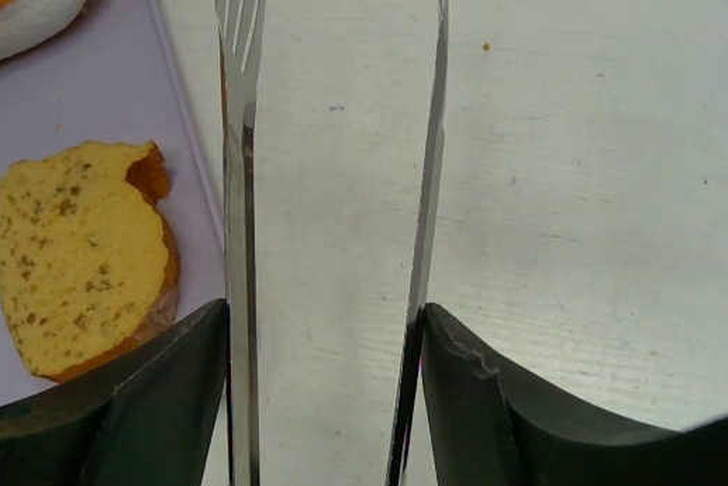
> Determine how far the end effector tips are from the lavender tray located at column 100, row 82.
1) 14.1 in 2) 31.1 in 3) 9.5 in 4) 20.9 in
3
> Can you tell me the distance from the gripper's fingers to the bread located at column 85, row 251?
1) 6.2 in 2) 3.1 in
1
